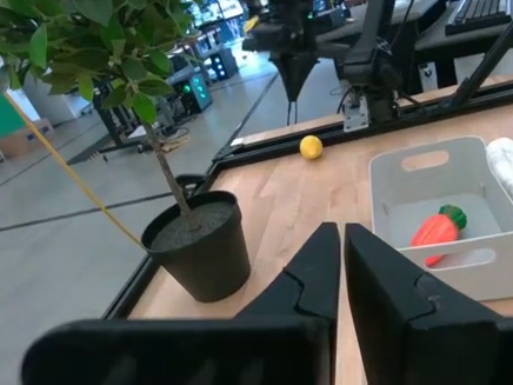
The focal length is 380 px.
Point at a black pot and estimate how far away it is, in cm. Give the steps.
Pixel: (207, 265)
Edge pixels: (164, 266), (242, 232)
Size in the image = √((242 − 164)² + (266 − 232)²) = 85 px
Physical size ≈ 9.4 cm
Distance from the camera = focal length × physical size / size in the image = 380 × 9.4 / 85 = 42.0 cm
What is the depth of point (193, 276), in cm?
43.0
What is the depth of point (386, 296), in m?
0.07
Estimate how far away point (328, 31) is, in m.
1.08
